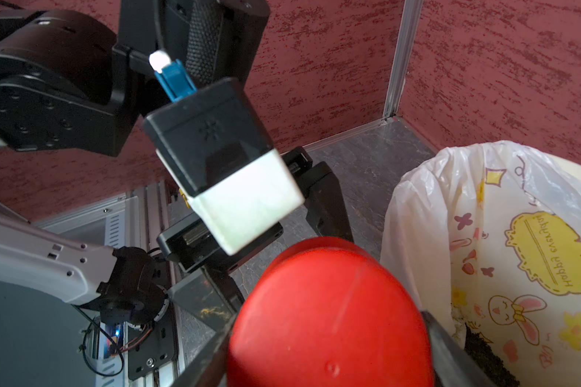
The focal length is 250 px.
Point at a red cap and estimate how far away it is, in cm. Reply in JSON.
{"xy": [331, 348], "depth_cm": 7.1}
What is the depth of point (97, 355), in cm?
41.1
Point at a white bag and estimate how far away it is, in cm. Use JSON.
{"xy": [508, 247], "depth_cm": 30.3}
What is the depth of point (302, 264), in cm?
7.5
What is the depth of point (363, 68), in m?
0.712
